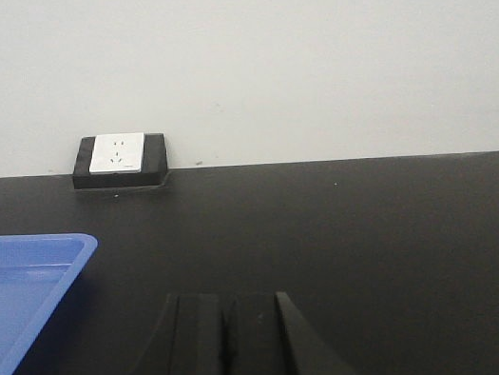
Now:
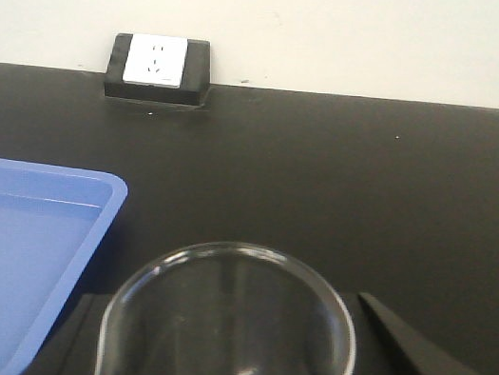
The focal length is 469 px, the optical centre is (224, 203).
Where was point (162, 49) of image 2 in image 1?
[122, 143]
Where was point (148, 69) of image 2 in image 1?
[112, 160]
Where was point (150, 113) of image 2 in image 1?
[116, 195]
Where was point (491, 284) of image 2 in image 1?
[427, 271]
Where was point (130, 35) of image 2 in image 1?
[93, 137]
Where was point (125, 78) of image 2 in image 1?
[92, 170]
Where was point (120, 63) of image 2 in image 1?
[86, 159]
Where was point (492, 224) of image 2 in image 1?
[423, 231]
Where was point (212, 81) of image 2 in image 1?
[170, 166]
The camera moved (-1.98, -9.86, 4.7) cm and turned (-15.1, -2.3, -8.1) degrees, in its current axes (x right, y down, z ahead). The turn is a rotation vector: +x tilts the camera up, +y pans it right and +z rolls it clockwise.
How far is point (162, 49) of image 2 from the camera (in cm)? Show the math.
In image 1: (122, 143)
Lens distortion: small
Corrected for the turn = (122, 143) rotated by (15.1, 2.3, 8.1) degrees = (154, -3)
Parallax in y = -3 − 49 = -52 px
Pixels from centre = -3 − 203 = -206 px
Depth = (focal length × move down − pixels from centre × move ahead) ÷ parallax = (469 × (-9.86) − (-206) × 4.7) ÷ (-52) = (-4624.34 − (-968.2)) ÷ (-52) = -3656.14 ÷ (-52) = 70.3 cm
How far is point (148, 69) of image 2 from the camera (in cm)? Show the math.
In image 1: (112, 160)
Lens distortion: small
Corrected for the turn = (112, 160) rotated by (15.1, 2.3, 8.1) degrees = (142, 15)
Parallax in y = 15 − 69 = -54 px
Pixels from centre = 15 − 203 = -188 px
Depth = (focal length × move down − pixels from centre × move ahead) ÷ parallax = (469 × (-9.86) − (-188) × 4.7) ÷ (-54) = (-4624.34 − (-883.6)) ÷ (-54) = -3740.74 ÷ (-54) = 69.3 cm
